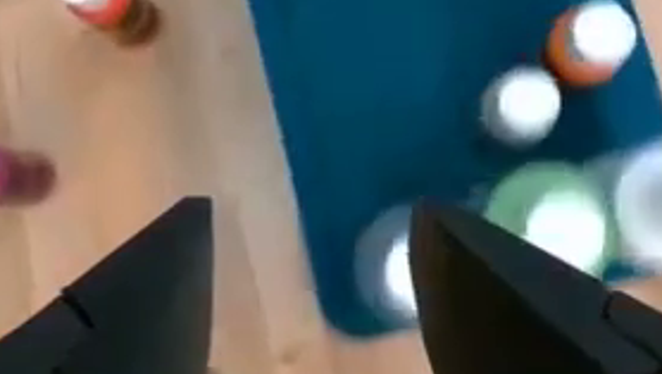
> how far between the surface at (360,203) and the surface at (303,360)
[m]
0.095 metres
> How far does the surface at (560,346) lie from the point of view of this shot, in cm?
7.2 centimetres
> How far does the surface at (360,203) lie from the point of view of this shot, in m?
0.452 metres
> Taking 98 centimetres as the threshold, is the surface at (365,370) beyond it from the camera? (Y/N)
N
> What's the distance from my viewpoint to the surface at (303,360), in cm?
45.4 centimetres
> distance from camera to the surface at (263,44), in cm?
40.4 centimetres
